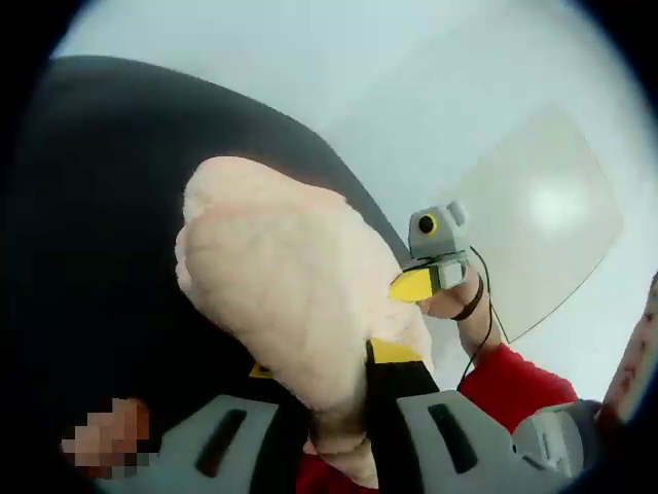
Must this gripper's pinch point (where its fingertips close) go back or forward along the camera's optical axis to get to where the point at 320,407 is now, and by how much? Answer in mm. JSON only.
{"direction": "back", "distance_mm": 58}

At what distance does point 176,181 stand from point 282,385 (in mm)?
169

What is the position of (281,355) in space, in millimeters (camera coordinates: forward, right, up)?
(69, -19, -37)

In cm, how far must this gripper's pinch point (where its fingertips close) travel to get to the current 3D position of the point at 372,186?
74.9

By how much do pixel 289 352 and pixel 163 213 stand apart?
0.423ft

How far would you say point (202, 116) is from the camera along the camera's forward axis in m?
0.223

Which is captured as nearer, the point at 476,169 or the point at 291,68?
the point at 291,68

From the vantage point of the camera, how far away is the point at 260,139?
1.039 ft

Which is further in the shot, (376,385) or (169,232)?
(169,232)

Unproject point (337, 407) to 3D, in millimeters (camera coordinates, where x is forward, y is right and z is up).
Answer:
(67, 1, -60)

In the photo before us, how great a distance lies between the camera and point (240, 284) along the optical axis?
0.068 meters

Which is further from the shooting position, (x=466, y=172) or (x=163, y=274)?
(x=466, y=172)

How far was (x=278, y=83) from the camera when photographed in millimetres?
462

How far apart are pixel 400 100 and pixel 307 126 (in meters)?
0.376

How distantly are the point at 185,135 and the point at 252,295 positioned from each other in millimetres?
228

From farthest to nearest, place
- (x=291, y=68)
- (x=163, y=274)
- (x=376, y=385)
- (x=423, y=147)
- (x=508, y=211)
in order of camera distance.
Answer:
(x=423, y=147) → (x=508, y=211) → (x=291, y=68) → (x=163, y=274) → (x=376, y=385)

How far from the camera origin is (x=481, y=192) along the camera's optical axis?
23.96 inches

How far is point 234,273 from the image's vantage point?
6.8cm

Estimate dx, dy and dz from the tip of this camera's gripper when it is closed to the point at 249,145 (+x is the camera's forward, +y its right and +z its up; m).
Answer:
(0.148, -0.121, 0.200)

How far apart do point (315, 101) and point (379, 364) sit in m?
0.748

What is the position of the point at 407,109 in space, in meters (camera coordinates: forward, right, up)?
(0.671, 0.277, 0.529)

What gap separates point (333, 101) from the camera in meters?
0.638

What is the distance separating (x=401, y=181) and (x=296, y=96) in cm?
47.1

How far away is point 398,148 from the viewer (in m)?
0.727

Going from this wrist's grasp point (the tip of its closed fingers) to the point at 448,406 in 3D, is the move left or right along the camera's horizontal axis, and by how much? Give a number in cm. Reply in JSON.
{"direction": "right", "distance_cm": 3.9}

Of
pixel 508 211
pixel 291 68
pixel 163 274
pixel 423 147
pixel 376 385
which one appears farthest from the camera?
pixel 423 147

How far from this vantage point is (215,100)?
287 mm
